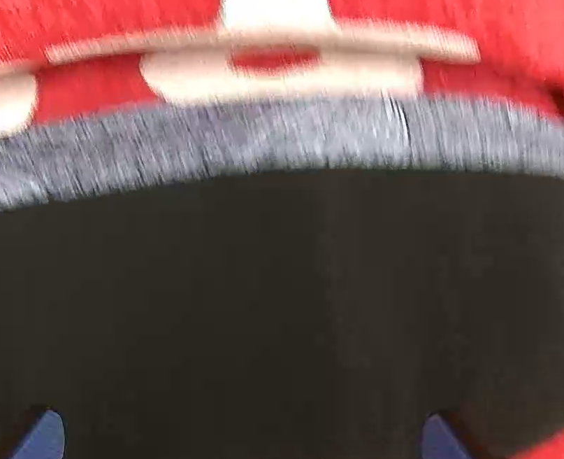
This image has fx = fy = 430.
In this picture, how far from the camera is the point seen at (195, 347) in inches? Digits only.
7.7
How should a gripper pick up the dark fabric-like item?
Pinch it gently by its edge and lift slowly so it doesn't snag or drag the patterned cloth.
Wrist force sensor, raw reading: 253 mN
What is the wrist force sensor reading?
The wrist force sensor reads 253 mN.
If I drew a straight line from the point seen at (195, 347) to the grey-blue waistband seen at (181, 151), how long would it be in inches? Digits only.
3.9
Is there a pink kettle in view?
No, there isn't.
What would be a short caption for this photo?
Blurry close-up of dark material with a grey band
